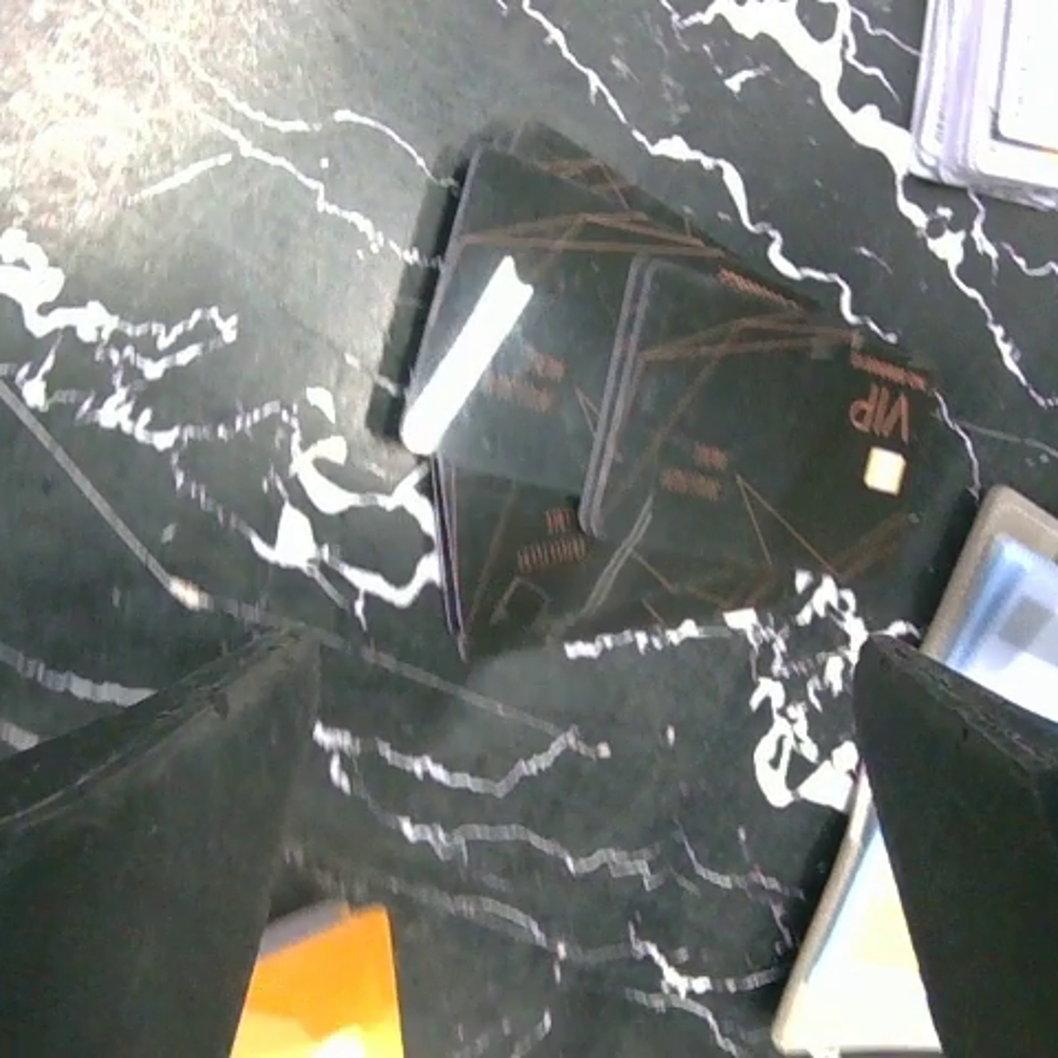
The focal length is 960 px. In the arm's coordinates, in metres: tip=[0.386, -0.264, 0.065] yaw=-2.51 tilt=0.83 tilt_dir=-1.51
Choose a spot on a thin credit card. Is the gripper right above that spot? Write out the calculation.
Thin credit card: at (779, 463)
Spot straight below the gripper: (478, 595)
Offset right in the image ~ 0.068 m
Offset up in the image ~ 0.022 m
Image right, in the arm's axes = (cos(yaw), sin(yaw)) = (cos(-2.51), sin(-2.51)) = (-0.807, -0.590)
Image up, in the arm's axes = (-sin(yaw), cos(yaw)) = (0.590, -0.807)
Move = offset right * image right + offset up * image up = 0.068 * (-0.807, -0.590) + 0.022 * (0.590, -0.807) = (-0.042, -0.058) m
New position = tip + move = (0.386, -0.264) + (-0.042, -0.058) = (0.344, -0.322) m
Distance to move = sqrt((-0.042)**2 + (-0.058)**2) = 0.072 m
Lined up (within 0.02 m)? 0.072 >= 0.02, so no
